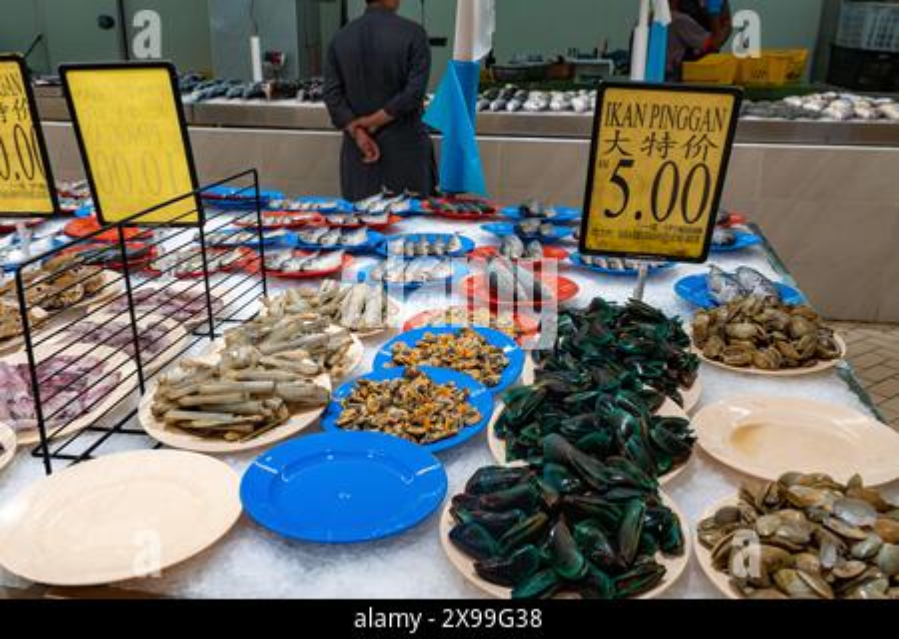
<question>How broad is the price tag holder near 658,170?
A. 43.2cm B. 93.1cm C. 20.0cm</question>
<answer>C</answer>
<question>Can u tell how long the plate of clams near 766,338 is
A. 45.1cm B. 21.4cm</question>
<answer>B</answer>
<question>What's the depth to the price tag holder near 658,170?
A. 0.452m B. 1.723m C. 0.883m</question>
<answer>B</answer>
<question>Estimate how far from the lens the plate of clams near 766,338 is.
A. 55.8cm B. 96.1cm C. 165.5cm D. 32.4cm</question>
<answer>C</answer>
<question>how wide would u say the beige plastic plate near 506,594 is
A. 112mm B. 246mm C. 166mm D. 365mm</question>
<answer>B</answer>
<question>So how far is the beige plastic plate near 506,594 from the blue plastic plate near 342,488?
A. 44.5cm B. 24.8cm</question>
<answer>B</answer>
